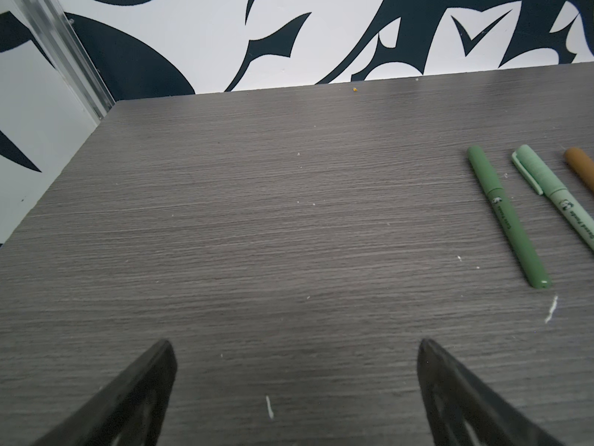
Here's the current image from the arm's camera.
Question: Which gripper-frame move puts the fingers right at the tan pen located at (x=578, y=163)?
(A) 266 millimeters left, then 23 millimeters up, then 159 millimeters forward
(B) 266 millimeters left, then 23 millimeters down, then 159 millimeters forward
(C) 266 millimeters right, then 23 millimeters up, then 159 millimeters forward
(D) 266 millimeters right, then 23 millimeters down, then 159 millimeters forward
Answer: (C) 266 millimeters right, then 23 millimeters up, then 159 millimeters forward

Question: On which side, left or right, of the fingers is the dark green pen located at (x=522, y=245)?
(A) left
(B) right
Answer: (B) right

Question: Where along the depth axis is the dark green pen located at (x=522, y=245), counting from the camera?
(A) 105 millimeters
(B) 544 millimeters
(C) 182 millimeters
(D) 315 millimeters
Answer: (C) 182 millimeters

